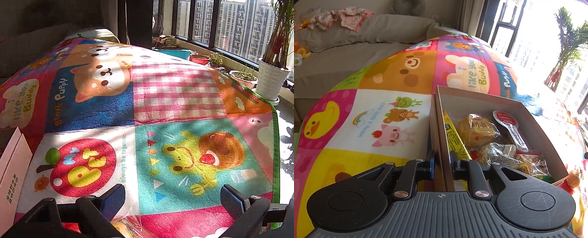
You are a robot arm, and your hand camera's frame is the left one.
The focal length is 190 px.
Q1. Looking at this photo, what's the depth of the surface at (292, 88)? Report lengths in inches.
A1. 60.9 in

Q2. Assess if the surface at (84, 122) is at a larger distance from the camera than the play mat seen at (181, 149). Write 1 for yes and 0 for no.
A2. 1

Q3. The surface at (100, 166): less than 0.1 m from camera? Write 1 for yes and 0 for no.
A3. 0

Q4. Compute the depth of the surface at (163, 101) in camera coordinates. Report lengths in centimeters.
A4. 39.7 cm

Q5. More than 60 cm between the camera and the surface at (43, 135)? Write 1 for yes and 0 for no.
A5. 0

